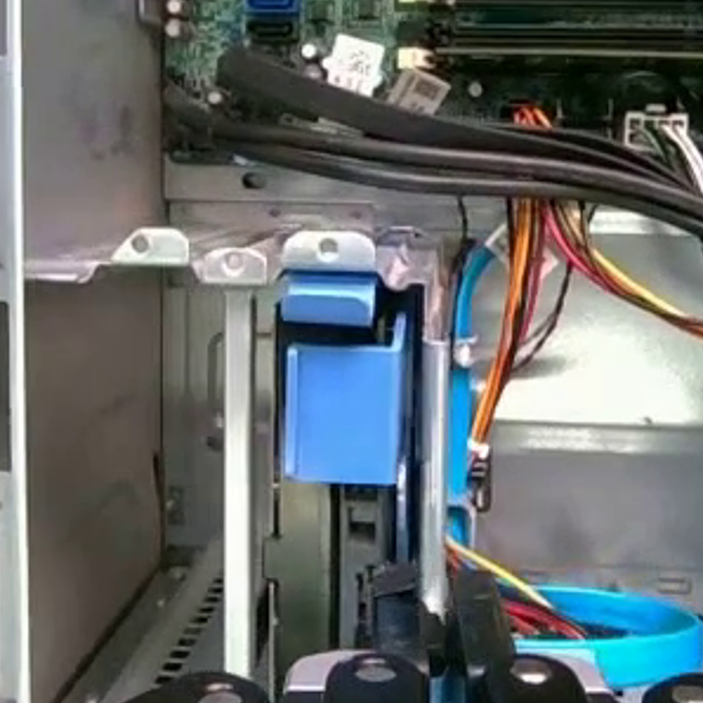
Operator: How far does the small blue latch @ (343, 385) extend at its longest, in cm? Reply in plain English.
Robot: The length of the small blue latch @ (343, 385) is about 3.9 centimeters.
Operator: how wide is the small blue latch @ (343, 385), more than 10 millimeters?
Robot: Yes.
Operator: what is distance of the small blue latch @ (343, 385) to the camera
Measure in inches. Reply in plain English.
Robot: From the viewpoint of this photo, the small blue latch @ (343, 385) is 6.9 inches away.
